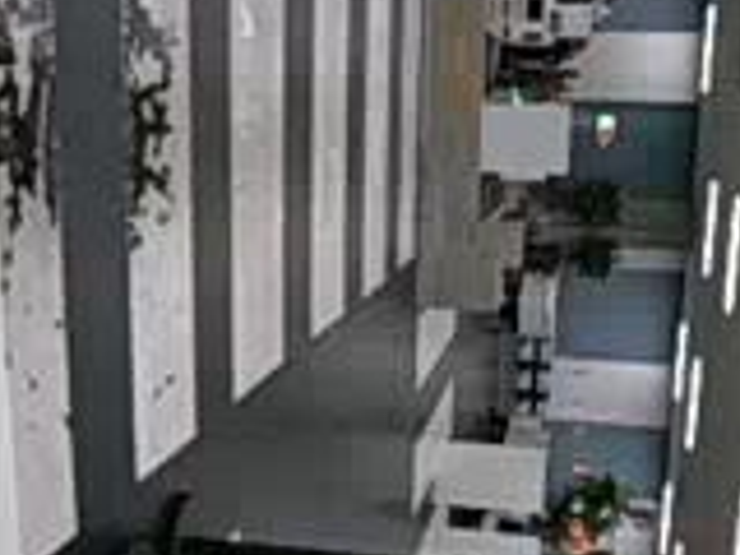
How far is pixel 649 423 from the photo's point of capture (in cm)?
1241.8

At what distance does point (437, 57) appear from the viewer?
22.508 feet

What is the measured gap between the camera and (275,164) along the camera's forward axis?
11.879 feet

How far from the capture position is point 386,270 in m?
5.724

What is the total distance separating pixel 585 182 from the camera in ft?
41.515

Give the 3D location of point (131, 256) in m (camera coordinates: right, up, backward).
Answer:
(-0.604, 0.051, -2.552)

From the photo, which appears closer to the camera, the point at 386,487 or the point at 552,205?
the point at 386,487

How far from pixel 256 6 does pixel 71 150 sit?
1.301 metres

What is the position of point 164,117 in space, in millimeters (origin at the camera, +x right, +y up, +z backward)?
(-548, 423, -2697)

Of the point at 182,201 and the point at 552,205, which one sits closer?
the point at 182,201

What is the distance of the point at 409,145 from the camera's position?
6125 mm

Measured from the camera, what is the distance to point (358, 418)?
523.7 cm

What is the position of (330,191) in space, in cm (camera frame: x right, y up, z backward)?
(-17.1, 36.9, -440.6)

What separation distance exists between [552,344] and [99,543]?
35.021 feet

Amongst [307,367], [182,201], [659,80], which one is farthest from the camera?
[659,80]

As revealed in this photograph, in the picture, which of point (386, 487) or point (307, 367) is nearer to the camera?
point (307, 367)

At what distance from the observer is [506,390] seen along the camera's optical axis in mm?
12819

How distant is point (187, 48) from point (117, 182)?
545 millimetres

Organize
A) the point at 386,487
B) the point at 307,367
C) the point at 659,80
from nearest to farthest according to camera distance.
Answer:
1. the point at 307,367
2. the point at 386,487
3. the point at 659,80

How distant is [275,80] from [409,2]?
2512mm

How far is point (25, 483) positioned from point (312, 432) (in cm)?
231.6

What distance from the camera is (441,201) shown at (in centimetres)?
705.2

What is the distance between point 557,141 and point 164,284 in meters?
6.625
